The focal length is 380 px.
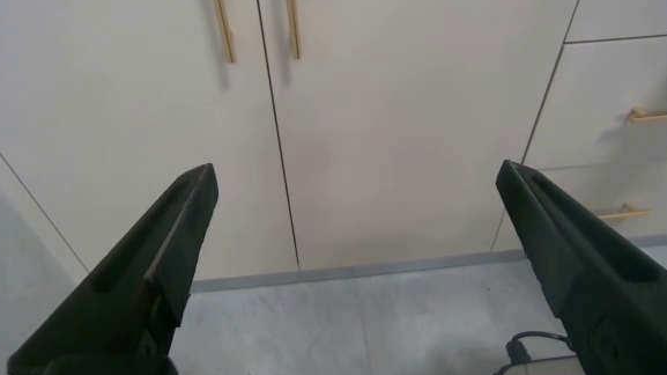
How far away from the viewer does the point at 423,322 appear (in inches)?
31.07

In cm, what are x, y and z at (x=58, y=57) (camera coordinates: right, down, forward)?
(-32.8, -15.5, 44.6)

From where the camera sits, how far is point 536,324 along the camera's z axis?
0.778 m

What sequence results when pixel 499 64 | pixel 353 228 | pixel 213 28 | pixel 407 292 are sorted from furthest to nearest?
pixel 407 292, pixel 353 228, pixel 499 64, pixel 213 28

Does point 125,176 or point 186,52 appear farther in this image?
point 125,176

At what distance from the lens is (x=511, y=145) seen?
2.046 ft

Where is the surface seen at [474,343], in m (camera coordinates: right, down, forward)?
(0.278, 0.308, 0.748)

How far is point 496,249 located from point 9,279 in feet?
2.840

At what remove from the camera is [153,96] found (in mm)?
493

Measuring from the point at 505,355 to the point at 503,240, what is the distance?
224mm

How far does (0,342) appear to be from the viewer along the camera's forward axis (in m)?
0.550

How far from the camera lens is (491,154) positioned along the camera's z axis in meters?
0.631

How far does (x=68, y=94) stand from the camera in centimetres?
47.6

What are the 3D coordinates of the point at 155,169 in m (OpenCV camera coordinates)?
(-0.268, -0.027, 0.564)

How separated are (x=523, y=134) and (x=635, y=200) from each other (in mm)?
346

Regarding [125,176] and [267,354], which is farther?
[267,354]

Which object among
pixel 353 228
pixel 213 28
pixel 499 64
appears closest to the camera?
pixel 213 28

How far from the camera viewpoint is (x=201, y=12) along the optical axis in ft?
1.432

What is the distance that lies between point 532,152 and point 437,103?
207 millimetres

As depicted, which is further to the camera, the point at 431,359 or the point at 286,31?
the point at 431,359

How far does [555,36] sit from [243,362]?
0.760 meters

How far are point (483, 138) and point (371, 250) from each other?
0.979 ft

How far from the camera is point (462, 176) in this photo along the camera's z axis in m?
0.653
